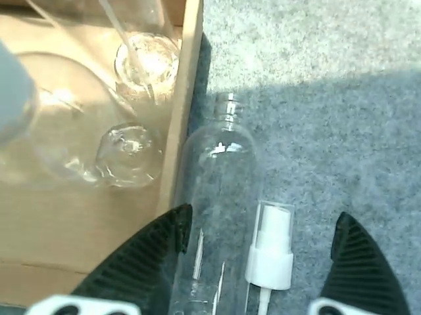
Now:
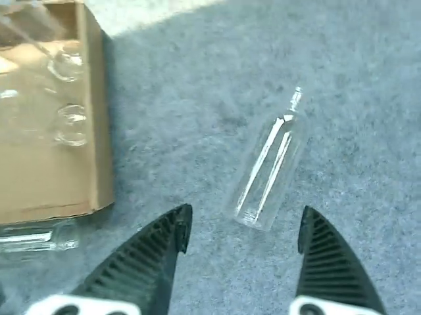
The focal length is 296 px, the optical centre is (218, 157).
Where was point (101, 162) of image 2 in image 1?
hidden
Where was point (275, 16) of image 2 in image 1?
out of view
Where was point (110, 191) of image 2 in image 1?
hidden
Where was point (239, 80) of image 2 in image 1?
[387, 152]
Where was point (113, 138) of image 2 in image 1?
[183, 190]
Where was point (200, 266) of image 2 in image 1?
out of view
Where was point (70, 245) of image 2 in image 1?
out of view
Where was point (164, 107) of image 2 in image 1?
[269, 163]
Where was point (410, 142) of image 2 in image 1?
out of view
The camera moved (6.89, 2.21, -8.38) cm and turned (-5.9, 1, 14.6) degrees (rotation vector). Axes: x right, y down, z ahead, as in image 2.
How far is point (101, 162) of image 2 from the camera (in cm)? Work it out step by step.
In image 1: hidden, so can't triangulate
Estimated depth ≈ 22.4 cm
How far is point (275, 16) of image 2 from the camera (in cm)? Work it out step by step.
In image 1: out of view, so can't triangulate
Estimated depth ≈ 25.4 cm
